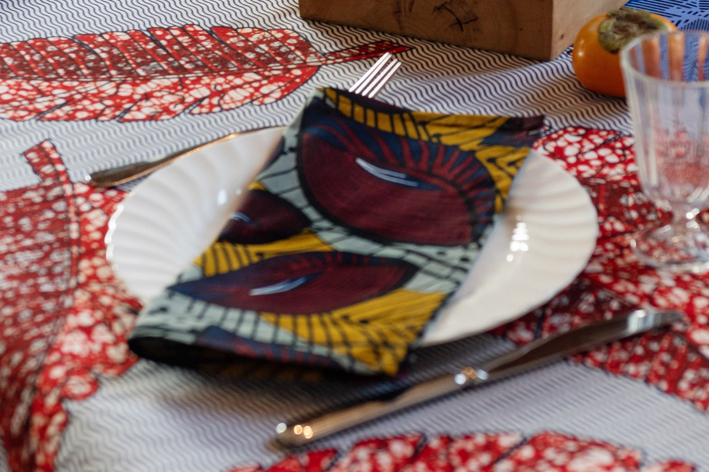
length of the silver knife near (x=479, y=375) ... 212 mm
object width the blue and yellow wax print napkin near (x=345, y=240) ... 128 mm
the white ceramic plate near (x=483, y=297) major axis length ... 254 mm
